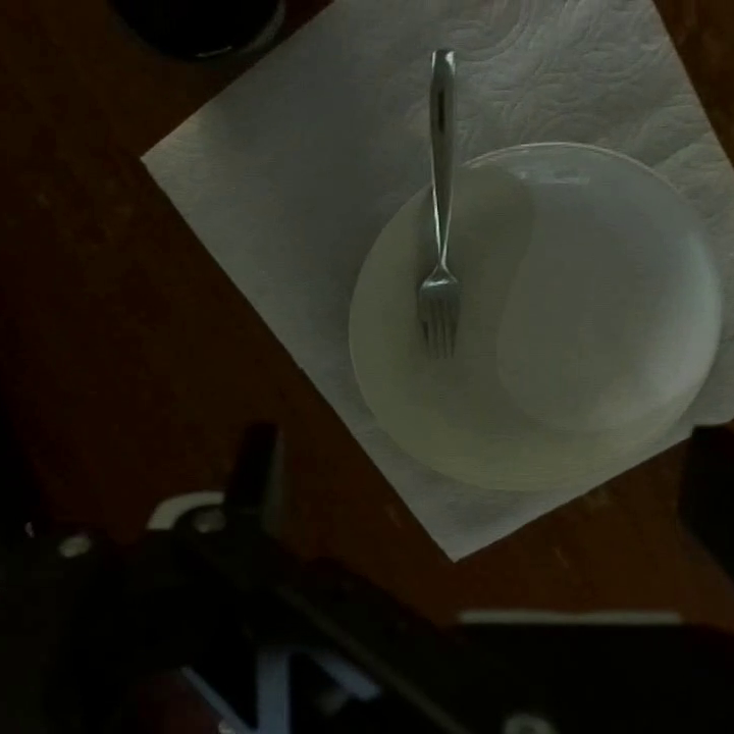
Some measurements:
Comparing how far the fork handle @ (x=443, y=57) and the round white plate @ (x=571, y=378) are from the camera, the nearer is the fork handle.
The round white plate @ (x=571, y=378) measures 21.5 centimetres across.
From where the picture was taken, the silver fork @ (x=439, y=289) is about 45.2 centimetres away.
